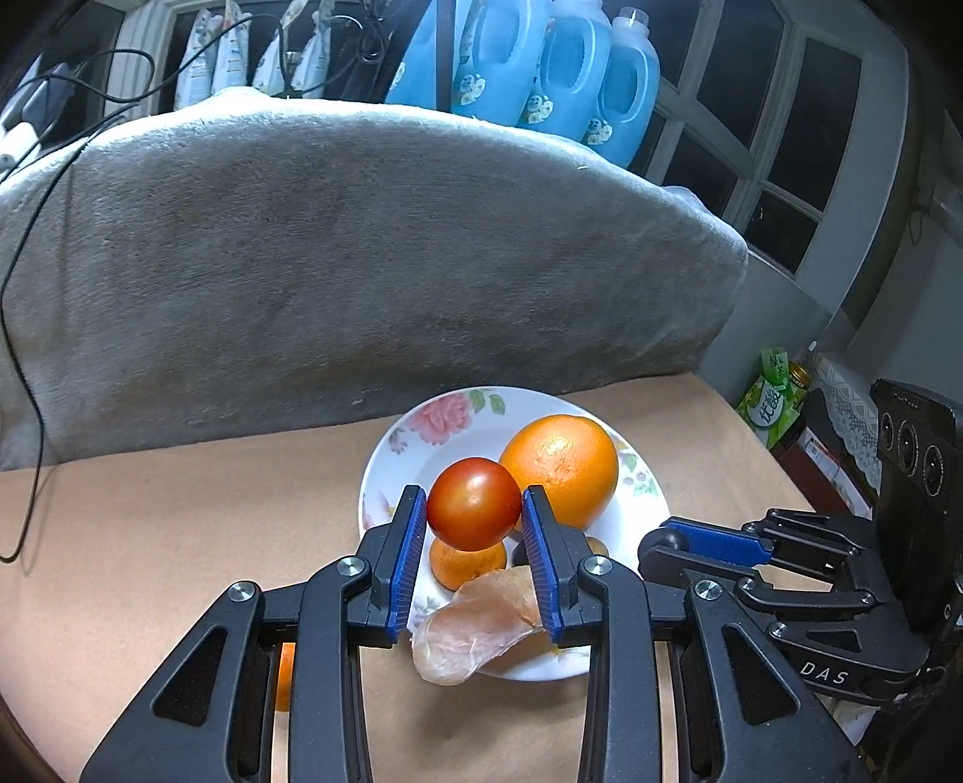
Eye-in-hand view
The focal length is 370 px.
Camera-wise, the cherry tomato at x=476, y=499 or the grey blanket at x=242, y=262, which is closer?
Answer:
the cherry tomato
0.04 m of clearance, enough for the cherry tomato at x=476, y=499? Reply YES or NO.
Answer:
YES
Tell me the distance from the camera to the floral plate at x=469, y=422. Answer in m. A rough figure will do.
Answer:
0.23 m
